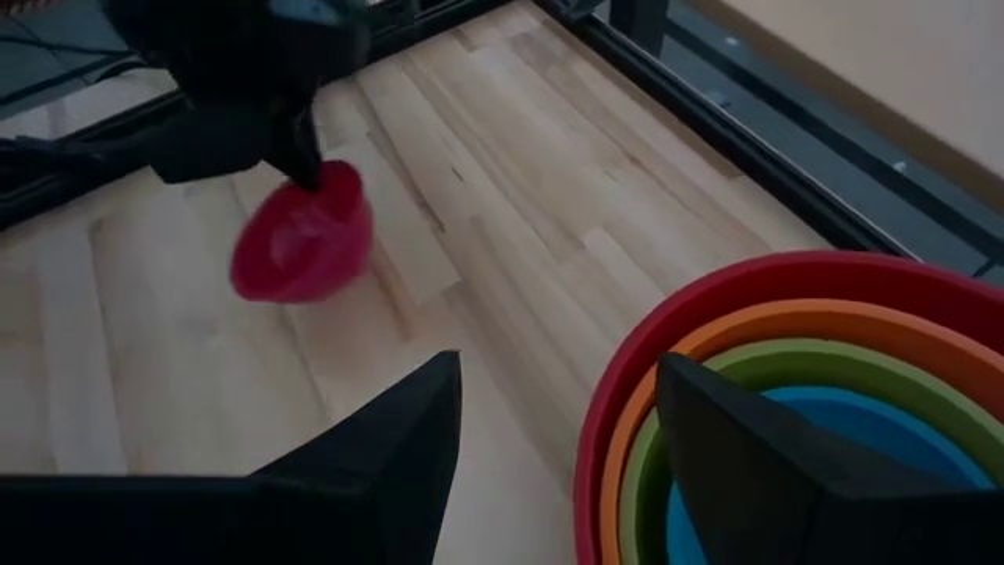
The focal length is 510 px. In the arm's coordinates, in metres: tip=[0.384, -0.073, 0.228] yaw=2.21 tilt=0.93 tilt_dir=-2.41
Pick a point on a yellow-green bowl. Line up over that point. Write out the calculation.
Yellow-green bowl: at (785, 374)
Spot straight below the gripper: (567, 490)
Gap right in the image ≈ 0.117 m
Gap up in the image ≈ 0.060 m
Image right, in the arm's axes = (cos(yaw), sin(yaw)) = (cos(2.21), sin(2.21)) = (-0.597, 0.803)
Image up, in the arm's axes = (-sin(yaw), cos(yaw)) = (-0.803, -0.597)
Move = gap right × image right + gap up × image up = 0.117 × (-0.597, 0.803) + 0.060 × (-0.803, -0.597) = (-0.118, 0.058) m
New position = tip + move = (0.384, -0.073) + (-0.118, 0.058) = (0.266, -0.015) m
Distance to move = √((-0.118)² + 0.058²) = 0.131 m
Lined up before the move (within 0.02 m)? 0.131 ≥ 0.02, so no
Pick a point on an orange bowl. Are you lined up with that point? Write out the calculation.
Orange bowl: at (738, 339)
Spot straight below the gripper: (567, 490)
Gap right in the image ≈ 0.093 m
Gap up in the image ≈ 0.075 m
Image right, in the arm's axes = (cos(yaw), sin(yaw)) = (cos(2.21), sin(2.21)) = (-0.597, 0.803)
Image up, in the arm's axes = (-sin(yaw), cos(yaw)) = (-0.803, -0.597)
Move = gap right × image right + gap up × image up = 0.093 × (-0.597, 0.803) + 0.075 × (-0.803, -0.597) = (-0.116, 0.030) m
New position = tip + move = (0.384, -0.073) + (-0.116, 0.030) = (0.268, -0.043) m
Distance to move = √((-0.116)² + 0.030²) = 0.120 m
Lined up (within 0.02 m)? 0.120 ≥ 0.02, so no
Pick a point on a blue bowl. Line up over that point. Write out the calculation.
Blue bowl: at (879, 432)
Spot straight below the gripper: (567, 490)
Gap right in the image ≈ 0.158 m
Gap up in the image ≈ 0.031 m
Image right, in the arm's axes = (cos(yaw), sin(yaw)) = (cos(2.21), sin(2.21)) = (-0.597, 0.803)
Image up, in the arm's axes = (-sin(yaw), cos(yaw)) = (-0.803, -0.597)
Move = gap right × image right + gap up × image up = 0.158 × (-0.597, 0.803) + 0.031 × (-0.803, -0.597) = (-0.119, 0.108) m
New position = tip + move = (0.384, -0.073) + (-0.119, 0.108) = (0.265, 0.035) m
Distance to move = √((-0.119)² + 0.108²) = 0.161 m
Lined up before the move (within 0.02 m)? 0.161 ≥ 0.02, so no
